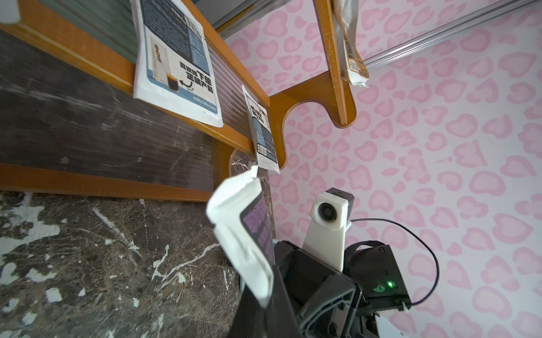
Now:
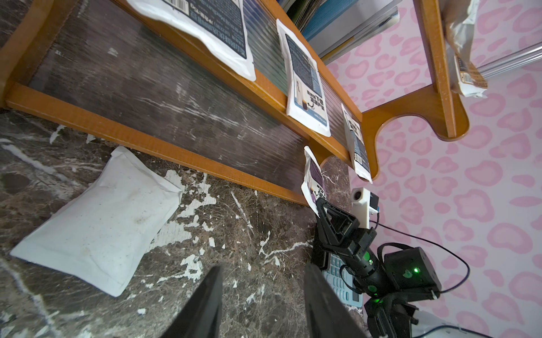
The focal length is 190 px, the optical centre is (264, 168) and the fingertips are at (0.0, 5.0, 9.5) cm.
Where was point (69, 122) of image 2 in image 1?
out of view
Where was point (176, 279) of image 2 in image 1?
out of view
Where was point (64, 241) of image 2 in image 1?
out of view
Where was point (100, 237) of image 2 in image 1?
out of view
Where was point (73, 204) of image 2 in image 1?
out of view
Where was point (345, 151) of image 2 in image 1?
[248, 143]
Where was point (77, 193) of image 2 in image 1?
out of view
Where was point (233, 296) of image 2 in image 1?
out of view
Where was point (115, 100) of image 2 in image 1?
out of view
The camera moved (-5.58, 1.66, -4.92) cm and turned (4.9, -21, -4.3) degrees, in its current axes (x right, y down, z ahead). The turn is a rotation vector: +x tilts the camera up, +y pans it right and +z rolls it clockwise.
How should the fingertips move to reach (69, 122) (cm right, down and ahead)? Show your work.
Same point in image 1: out of view, so can't triangulate
Estimated depth ≈ 18.3 cm
Right of the camera ≈ -18.9 cm
Down from the camera ≈ -4.2 cm
From the fingertips = (right, down, depth) − fingertips = (-18.9, -4.2, 18.3) − (0.0, 5.0, 9.5) = (-18.9, -9.2, 8.8) cm
Between the fingers? no
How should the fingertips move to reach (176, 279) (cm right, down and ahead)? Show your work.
Same point in image 1: out of view, so can't triangulate
Estimated depth ≈ 24.1 cm
Right of the camera ≈ -11.3 cm
Down from the camera ≈ 13.2 cm
From the fingertips = (right, down, depth) − fingertips = (-11.3, 13.2, 24.1) − (0.0, 5.0, 9.5) = (-11.3, 8.2, 14.6) cm
Between the fingers? no
